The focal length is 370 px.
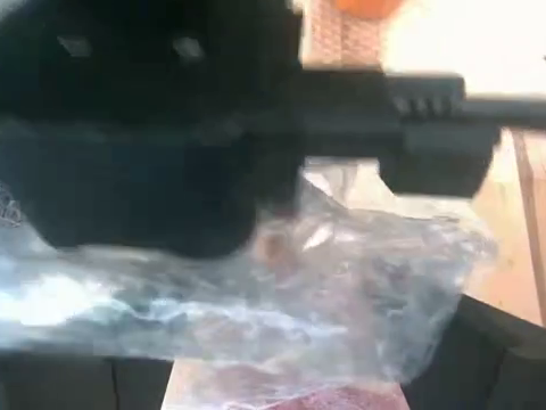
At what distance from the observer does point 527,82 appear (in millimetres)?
321

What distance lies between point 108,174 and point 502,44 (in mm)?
373

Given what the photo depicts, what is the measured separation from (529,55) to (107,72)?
1.238 ft

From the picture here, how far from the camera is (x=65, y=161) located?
63mm

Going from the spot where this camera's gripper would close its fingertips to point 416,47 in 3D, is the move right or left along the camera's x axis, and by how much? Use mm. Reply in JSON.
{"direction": "right", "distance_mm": 122}

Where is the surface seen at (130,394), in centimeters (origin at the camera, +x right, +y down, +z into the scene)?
(-2.5, 3.3, 6.2)

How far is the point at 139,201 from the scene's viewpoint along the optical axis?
0.068 meters

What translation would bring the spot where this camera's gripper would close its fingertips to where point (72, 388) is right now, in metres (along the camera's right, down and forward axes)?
(-0.025, 0.004, -0.066)

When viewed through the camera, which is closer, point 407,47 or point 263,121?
point 263,121

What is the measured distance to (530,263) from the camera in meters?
0.275

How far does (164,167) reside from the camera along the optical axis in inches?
2.50

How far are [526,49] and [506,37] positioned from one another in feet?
0.062

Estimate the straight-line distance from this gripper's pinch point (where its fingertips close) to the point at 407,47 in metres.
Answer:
0.290

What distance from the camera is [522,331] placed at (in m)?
0.066

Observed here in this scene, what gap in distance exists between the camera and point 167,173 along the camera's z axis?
6.4cm

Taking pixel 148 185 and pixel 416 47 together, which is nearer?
pixel 148 185

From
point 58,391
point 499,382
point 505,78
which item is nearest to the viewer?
point 58,391

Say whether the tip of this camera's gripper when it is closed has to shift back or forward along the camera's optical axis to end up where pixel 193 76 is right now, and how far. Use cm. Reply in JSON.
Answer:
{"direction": "back", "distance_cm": 5.1}

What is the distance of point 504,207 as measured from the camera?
0.939 ft

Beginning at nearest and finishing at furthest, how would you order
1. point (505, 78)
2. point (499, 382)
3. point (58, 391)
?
point (58, 391)
point (499, 382)
point (505, 78)

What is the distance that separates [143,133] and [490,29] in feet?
1.229

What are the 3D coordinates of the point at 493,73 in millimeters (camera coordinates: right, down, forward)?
(182, -109, 322)

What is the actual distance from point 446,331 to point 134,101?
0.233 ft

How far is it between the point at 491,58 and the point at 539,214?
0.450 feet

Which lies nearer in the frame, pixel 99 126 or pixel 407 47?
pixel 99 126

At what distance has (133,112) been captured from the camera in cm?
5.9

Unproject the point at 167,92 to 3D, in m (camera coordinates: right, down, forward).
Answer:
(-0.017, -0.018, 0.059)
